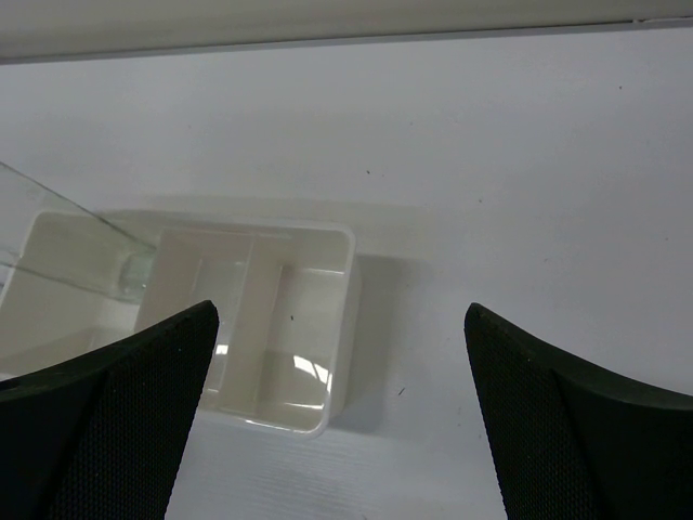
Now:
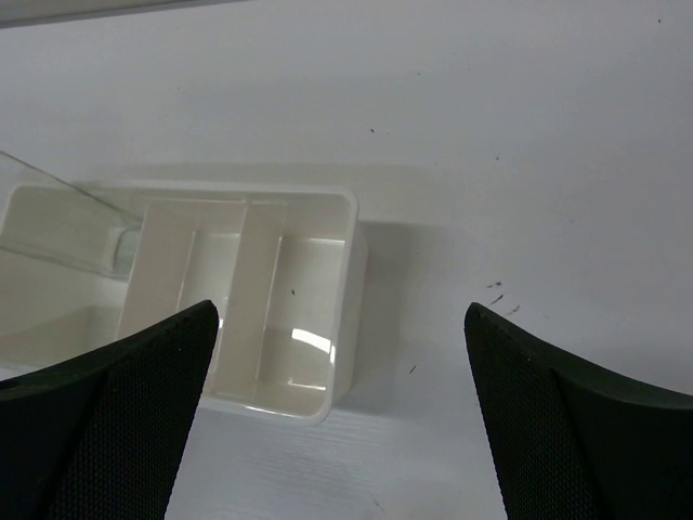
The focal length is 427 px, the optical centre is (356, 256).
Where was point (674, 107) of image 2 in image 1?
[634, 161]
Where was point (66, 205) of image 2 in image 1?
[82, 230]
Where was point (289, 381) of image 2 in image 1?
[286, 401]
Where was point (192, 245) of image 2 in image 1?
[197, 271]
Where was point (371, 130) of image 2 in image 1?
[368, 171]
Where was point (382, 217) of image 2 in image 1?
[376, 250]
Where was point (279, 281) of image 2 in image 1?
[279, 307]
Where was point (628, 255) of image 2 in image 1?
[596, 290]
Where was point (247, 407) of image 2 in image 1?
[247, 421]
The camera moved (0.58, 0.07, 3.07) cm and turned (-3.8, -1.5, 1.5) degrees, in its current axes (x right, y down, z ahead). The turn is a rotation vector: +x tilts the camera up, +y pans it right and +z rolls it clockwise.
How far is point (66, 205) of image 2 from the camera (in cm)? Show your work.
In image 1: (82, 230)
Lens distortion: small
With the camera's turn undone = (82, 230) rotated by (3.8, 1.5, -1.5) degrees = (95, 209)
Parallax in x = 95 − 66 = 29 px
Pixels from centre = 95 − 356 = -261 px
Depth = (focal length × move right − pixels from centre × move ahead) ÷ parallax = (427 × 0.58 − (-261) × 3.07) ÷ 29 = (247.66 − (-801.27)) ÷ 29 = 1048.93 ÷ 29 = 36.2 cm
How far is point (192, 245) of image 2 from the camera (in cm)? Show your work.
In image 1: (197, 271)
Lens distortion: small
With the camera's turn undone = (197, 271) rotated by (3.8, 1.5, -1.5) degrees = (210, 247)
Parallax in x = 210 − 192 = 18 px
Pixels from centre = 210 − 356 = -146 px
Depth = (focal length × move right − pixels from centre × move ahead) ÷ parallax = (427 × 0.58 − (-146) × 3.07) ÷ 18 = (247.66 − (-448.22)) ÷ 18 = 695.88 ÷ 18 = 38.7 cm
